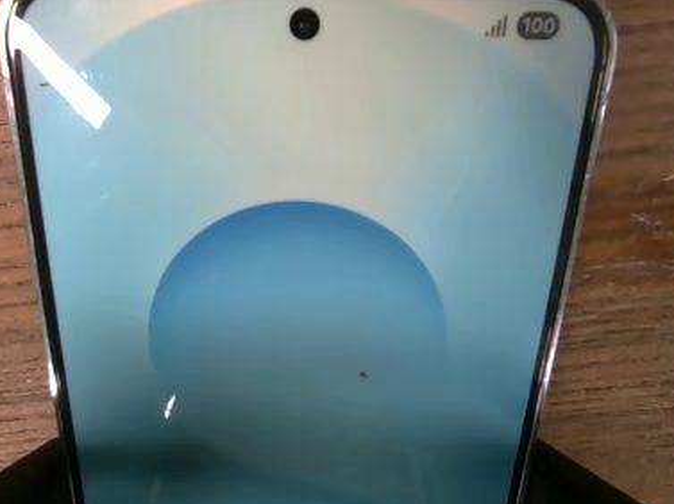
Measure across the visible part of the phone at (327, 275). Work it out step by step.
Physical size ≈ 7.5 cm
Edges: (36, 275), (567, 275)
Size in pixels = 567 − 36 = 531 px
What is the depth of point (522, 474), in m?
0.09
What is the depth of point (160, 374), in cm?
8.5
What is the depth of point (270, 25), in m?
0.07
